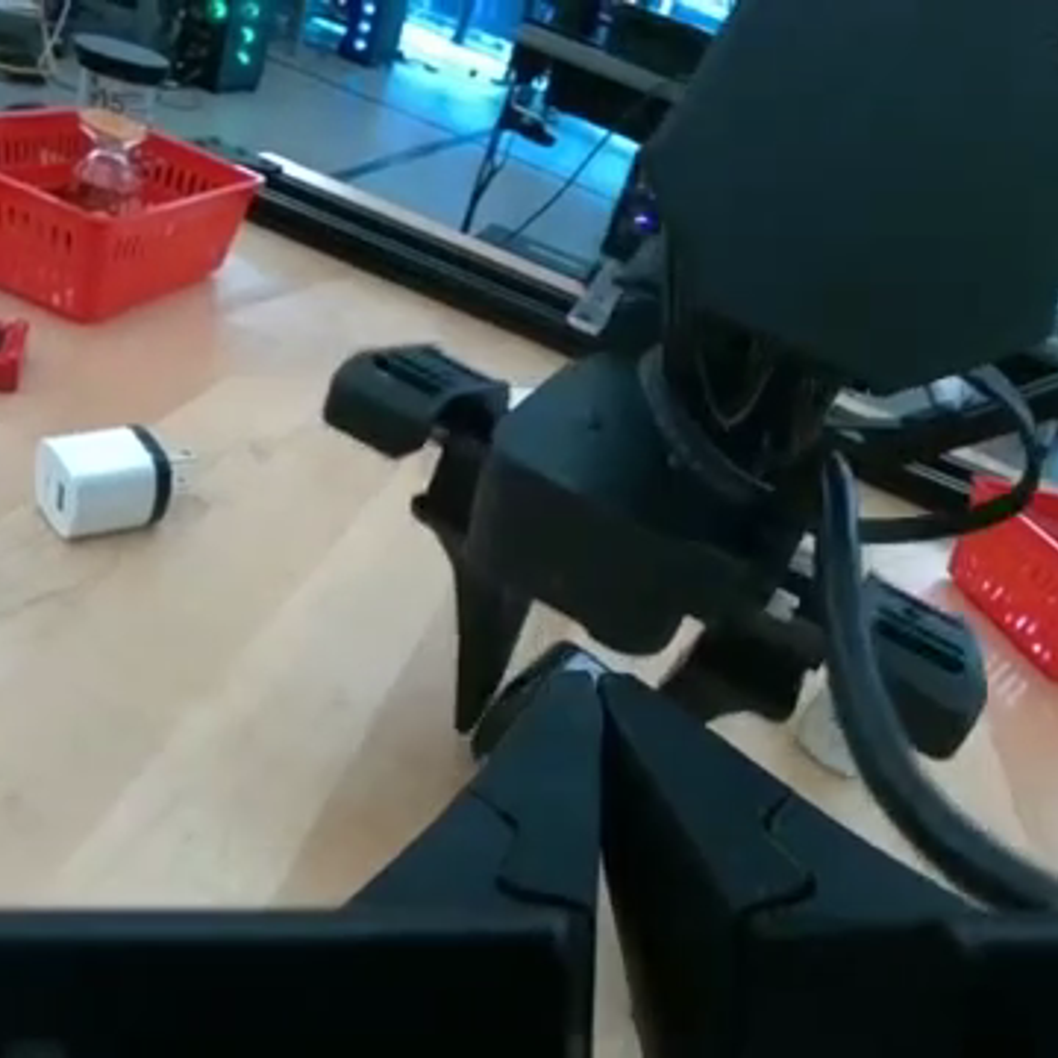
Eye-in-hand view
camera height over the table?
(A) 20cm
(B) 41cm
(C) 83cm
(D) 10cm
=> A
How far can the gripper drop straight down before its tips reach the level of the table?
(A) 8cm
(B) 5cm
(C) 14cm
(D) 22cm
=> C
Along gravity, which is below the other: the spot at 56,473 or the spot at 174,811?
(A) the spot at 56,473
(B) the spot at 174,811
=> B
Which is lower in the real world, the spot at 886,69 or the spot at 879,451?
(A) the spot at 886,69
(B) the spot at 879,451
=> B
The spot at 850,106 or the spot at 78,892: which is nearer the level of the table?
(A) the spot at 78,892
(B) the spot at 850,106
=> A
